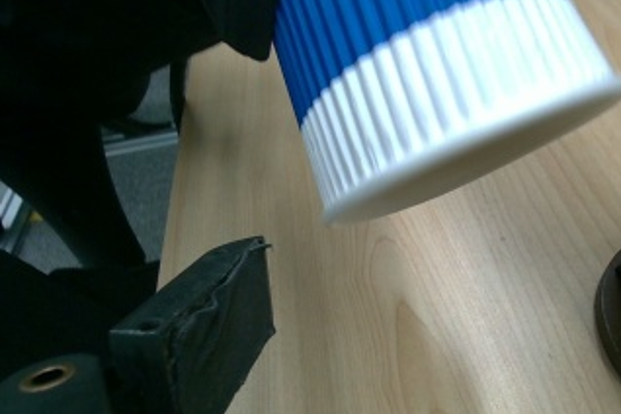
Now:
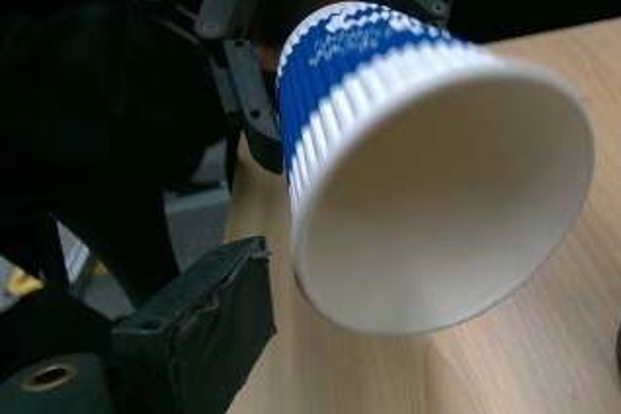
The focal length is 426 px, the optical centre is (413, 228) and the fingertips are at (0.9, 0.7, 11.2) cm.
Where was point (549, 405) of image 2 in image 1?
[525, 363]
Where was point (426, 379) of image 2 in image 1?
[398, 338]
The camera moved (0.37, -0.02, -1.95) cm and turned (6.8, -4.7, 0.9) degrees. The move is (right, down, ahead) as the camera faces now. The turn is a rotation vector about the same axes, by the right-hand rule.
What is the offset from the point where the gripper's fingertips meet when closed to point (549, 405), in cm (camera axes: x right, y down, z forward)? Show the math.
Match in image 1: (525, 363)
Lens distortion: small
Without the rotation = (525, 363) rotated by (-6.8, 4.7, -0.9) degrees = (572, 423)
Disparity in x = 572 - 549 = 23 px
Pixels from centre = 572 - 413 = 159 px
Depth = (focal length * move right - pixels from centre * move ahead) / disparity = (426 * 0.37 - 159 * (-1.95)) / 23 = (157.62 - (-310.05)) / 23 = 467.67 / 23 = 20.3 cm
Right of the camera = (x - centre x) * depth / focal length = (549 - 413) * 20.3 / 426 = 6.5 cm
Down from the camera = (y - centre y) * depth / focal length = (405 - 228) * 20.3 / 426 = 8.4 cm
From the fingertips = (right, down, depth) - fingertips = (6.5, 8.4, 20.3) - (0.9, 0.7, 11.2) = (5.6, 7.7, 9.1) cm
Between the fingers? no
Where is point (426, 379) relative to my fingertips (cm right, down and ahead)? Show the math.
Match in image 1: (398, 338)
Lens distortion: small
Without the rotation = (398, 338) rotated by (-6.8, 4.7, -0.9) degrees = (435, 394)
Disparity in y = 394 - 379 = 15 px
Pixels from centre = 394 - 228 = 166 px
Depth = (focal length * move down - pixels from centre * move ahead) / disparity = (426 * (-0.02) - 166 * (-1.95)) / 15 = (-8.52 - (-323.7)) / 15 = 315.18 / 15 = 21.0 cm
Right of the camera = (x - centre x) * depth / focal length = (426 - 413) * 21.0 / 426 = 0.6 cm
Down from the camera = (y - centre y) * depth / focal length = (379 - 228) * 21.0 / 426 = 7.4 cm
From the fingertips = (right, down, depth) - fingertips = (0.6, 7.4, 21.0) - (0.9, 0.7, 11.2) = (-0.3, 6.7, 9.8) cm
Between the fingers? no
